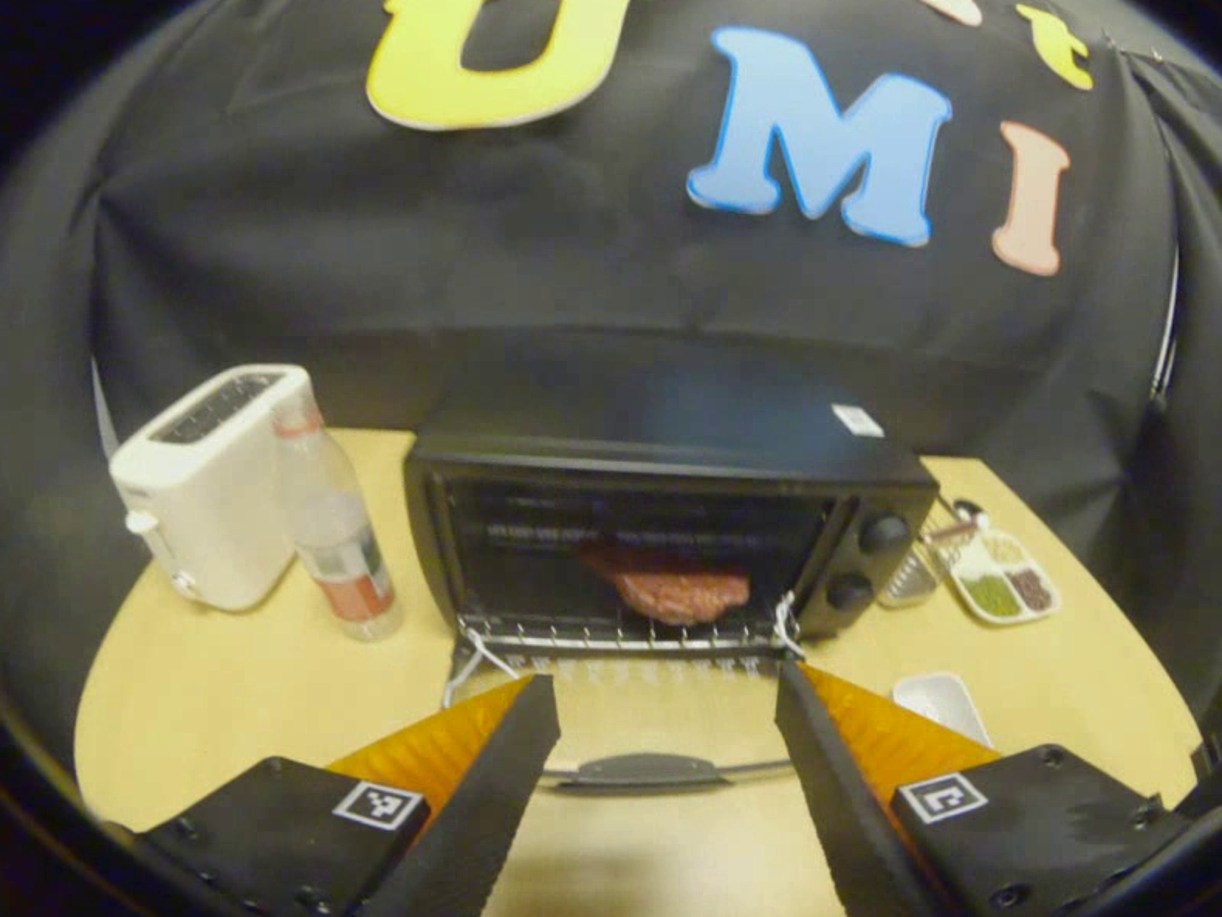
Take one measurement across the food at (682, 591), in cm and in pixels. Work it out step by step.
Real size ~ 11.7 cm
Endpoints: (590, 568), (738, 605)
Apparent size = sqrt((738 - 590)**2 + (605 - 568)**2) = 153 px
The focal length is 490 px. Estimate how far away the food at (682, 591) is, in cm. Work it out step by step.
Distance from the camera = focal length * real size / apparent size = 490 * 11.7 / 153 = 37.5 cm
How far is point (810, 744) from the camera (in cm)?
10.2
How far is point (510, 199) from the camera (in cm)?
48.5
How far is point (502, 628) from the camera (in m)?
0.355
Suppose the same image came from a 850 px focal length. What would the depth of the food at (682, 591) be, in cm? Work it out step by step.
Distance from the camera = focal length * real size / apparent size = 850 * 11.7 / 153 = 65.0 cm
